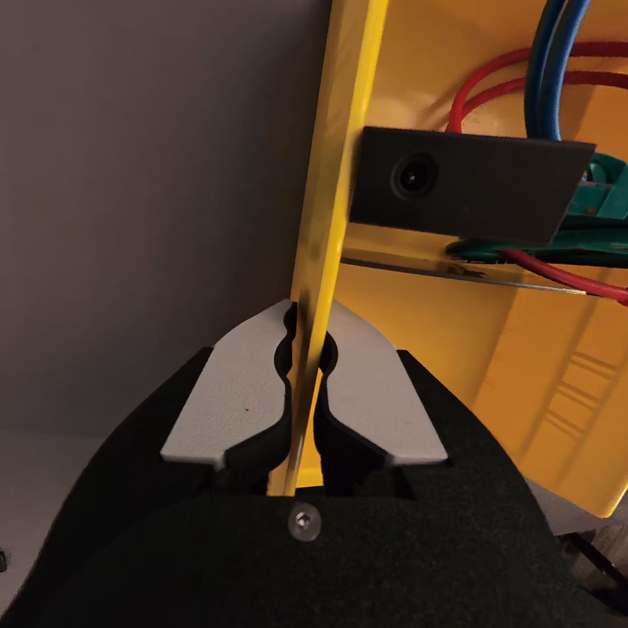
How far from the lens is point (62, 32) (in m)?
0.13

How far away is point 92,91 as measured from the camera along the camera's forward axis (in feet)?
0.45

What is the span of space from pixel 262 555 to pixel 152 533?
0.74 inches

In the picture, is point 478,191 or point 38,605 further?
point 478,191

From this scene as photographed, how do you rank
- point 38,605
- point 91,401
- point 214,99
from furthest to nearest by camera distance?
point 91,401
point 214,99
point 38,605

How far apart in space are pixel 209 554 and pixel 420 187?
9.0 cm

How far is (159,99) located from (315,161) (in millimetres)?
86

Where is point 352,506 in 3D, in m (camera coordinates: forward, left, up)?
(0.051, -0.007, -0.035)

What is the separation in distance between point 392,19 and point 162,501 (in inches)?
8.88

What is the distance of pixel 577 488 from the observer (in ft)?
0.65

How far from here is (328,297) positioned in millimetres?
94

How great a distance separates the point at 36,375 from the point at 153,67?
0.18 metres

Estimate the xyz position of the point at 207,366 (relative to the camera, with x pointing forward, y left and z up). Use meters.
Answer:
(0.086, 0.032, -0.016)

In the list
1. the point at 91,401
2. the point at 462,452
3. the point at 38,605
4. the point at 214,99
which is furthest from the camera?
the point at 91,401

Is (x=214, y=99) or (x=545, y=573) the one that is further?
(x=214, y=99)

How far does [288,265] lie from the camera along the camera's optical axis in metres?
0.19

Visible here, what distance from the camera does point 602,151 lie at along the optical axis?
0.19 m

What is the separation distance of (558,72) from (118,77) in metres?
0.18

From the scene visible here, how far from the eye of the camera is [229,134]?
156 mm

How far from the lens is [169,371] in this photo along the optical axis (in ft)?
0.62

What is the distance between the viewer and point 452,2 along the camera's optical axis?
155 millimetres

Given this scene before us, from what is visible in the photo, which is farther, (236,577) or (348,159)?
(348,159)

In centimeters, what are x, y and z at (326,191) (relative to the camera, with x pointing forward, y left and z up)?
(9.8, -0.4, 4.1)
